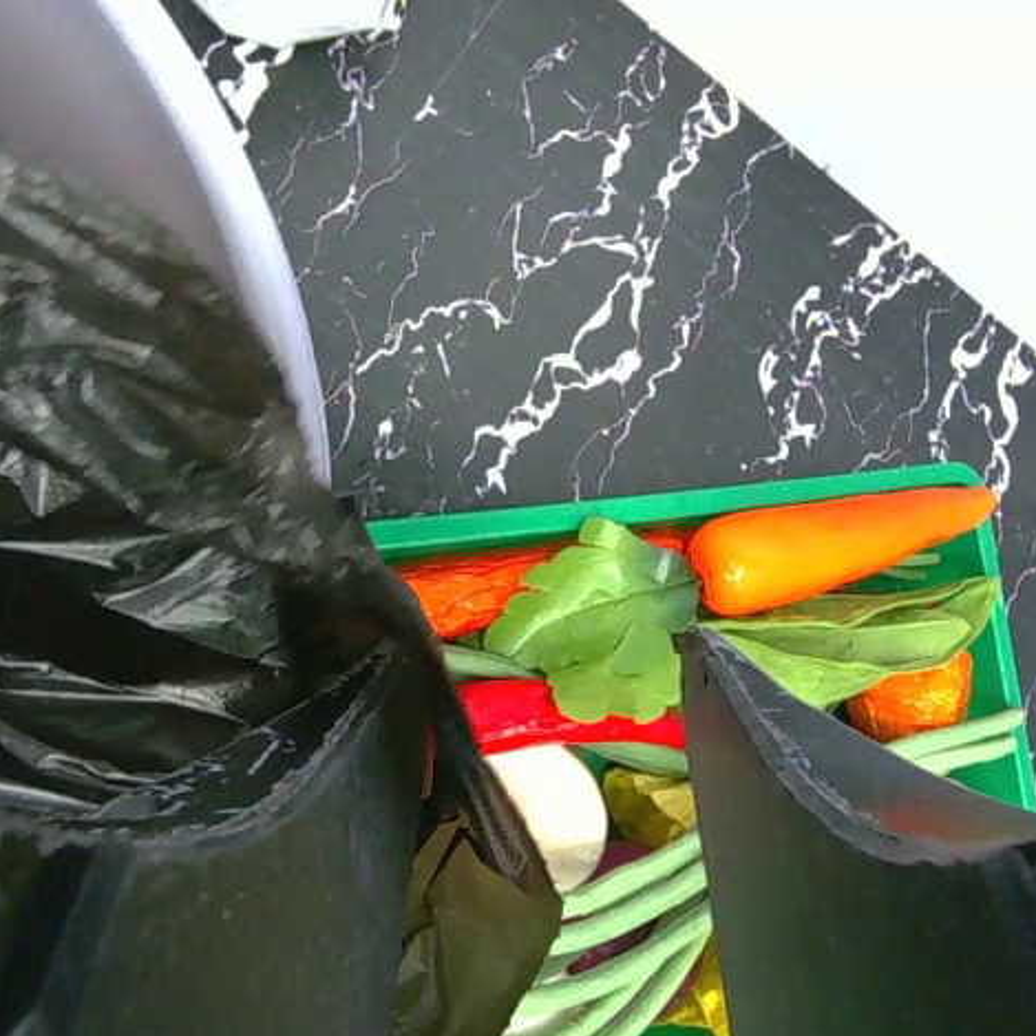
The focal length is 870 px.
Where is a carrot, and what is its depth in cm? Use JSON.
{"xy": [765, 557], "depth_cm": 37.6}
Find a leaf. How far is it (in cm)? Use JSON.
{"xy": [833, 646], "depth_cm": 39.6}
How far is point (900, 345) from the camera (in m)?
0.526
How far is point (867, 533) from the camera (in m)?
0.399
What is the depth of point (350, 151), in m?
0.409
